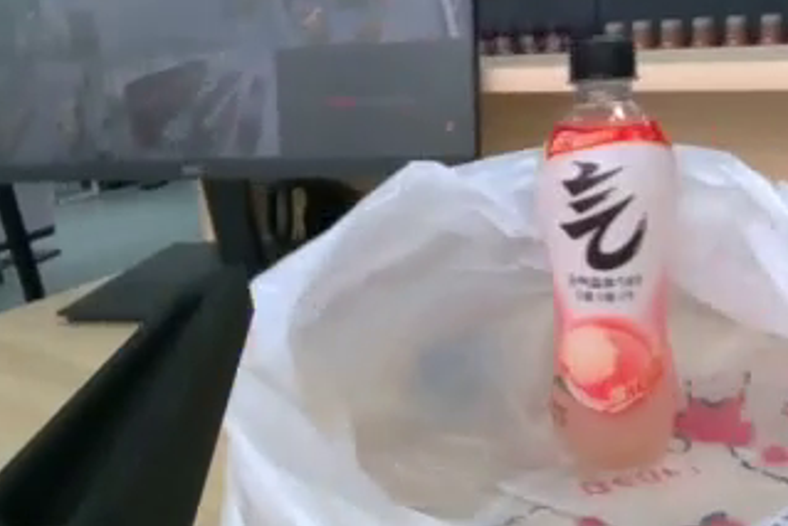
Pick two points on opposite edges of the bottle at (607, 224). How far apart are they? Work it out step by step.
Real size ≈ 21.2 cm
Endpoints: (607, 38), (607, 470)
Apparent size = 470 − 38 = 432 px
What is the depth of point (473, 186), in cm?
41.7
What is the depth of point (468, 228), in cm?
43.4
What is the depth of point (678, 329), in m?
0.484
